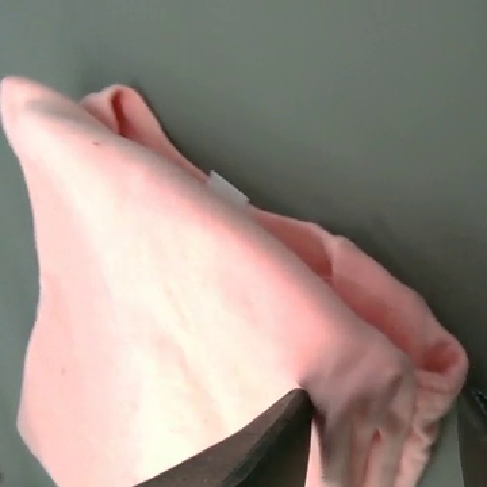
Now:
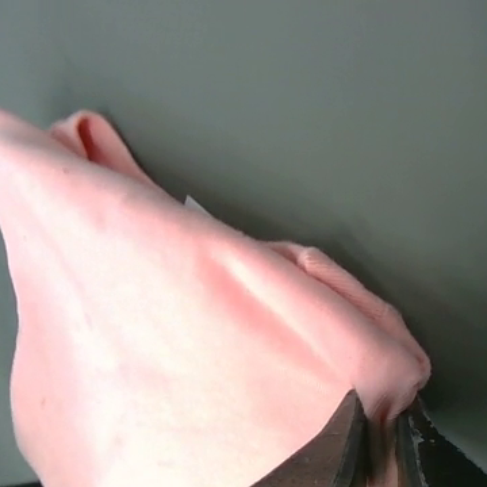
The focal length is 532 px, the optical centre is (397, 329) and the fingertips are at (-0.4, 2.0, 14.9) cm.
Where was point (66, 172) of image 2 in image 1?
[97, 145]
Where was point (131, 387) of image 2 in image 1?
[149, 356]
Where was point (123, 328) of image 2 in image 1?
[142, 298]
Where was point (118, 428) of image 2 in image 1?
[134, 394]
